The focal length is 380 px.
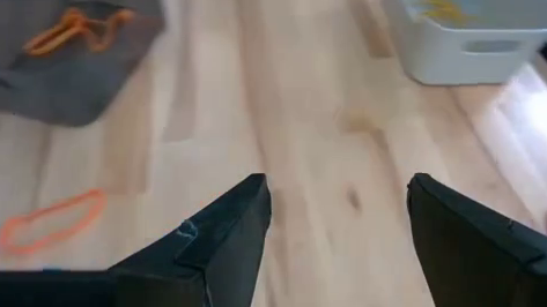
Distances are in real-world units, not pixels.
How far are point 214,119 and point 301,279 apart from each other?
171 millimetres

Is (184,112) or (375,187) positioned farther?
(184,112)

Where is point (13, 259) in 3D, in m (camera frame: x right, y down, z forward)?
(-0.193, 0.078, 0.303)

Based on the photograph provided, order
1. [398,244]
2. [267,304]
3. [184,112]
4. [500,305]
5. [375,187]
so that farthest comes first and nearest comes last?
[184,112] → [375,187] → [398,244] → [267,304] → [500,305]

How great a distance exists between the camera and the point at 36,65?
0.41 metres

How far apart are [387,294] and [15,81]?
0.33 m

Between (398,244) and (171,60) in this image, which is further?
(171,60)

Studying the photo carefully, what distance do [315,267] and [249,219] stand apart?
0.23 metres

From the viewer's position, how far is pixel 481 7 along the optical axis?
44.9 cm

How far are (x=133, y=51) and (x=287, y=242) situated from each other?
9.95 inches

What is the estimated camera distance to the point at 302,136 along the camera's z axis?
1.176 feet

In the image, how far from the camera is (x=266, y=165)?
13.46 inches

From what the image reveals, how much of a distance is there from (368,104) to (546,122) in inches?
7.33

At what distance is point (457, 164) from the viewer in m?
0.34

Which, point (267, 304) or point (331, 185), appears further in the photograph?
point (331, 185)

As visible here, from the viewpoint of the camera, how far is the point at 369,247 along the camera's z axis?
29.9cm

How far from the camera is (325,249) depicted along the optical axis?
0.982ft

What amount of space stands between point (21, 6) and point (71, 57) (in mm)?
73

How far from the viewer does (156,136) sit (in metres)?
0.36

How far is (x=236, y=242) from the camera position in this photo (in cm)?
7.4

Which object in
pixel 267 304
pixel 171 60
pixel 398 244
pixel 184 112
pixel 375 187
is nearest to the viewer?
pixel 267 304

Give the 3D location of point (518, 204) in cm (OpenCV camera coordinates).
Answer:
(21.5, 4.6, 31.4)

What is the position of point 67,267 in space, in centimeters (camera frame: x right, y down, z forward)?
(-15.2, 8.4, 29.8)
